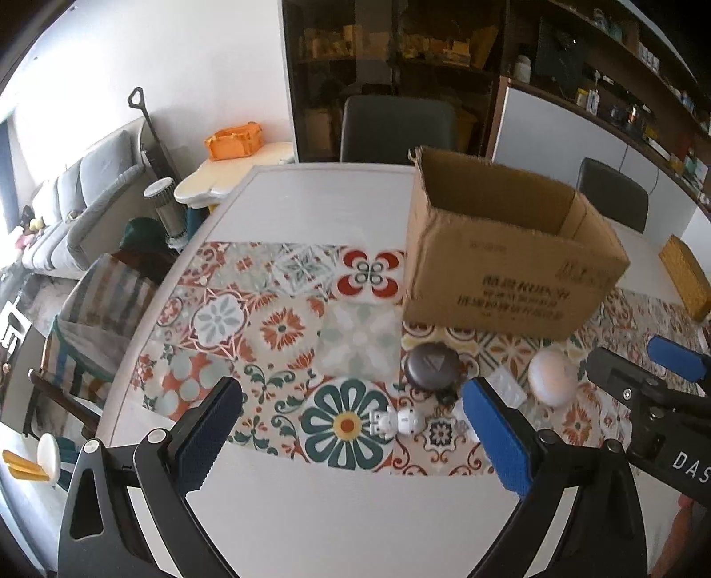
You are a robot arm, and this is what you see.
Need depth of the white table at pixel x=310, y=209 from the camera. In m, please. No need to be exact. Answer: Approximately 0.46 m
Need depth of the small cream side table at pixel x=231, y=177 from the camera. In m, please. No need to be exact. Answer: Approximately 1.10 m
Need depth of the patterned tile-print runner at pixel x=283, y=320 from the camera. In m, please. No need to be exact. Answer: Approximately 0.32 m
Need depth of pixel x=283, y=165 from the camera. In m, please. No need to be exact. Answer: Approximately 0.59 m
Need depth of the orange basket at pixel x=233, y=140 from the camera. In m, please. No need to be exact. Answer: Approximately 1.16 m
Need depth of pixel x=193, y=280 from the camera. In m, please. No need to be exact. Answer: Approximately 0.37 m
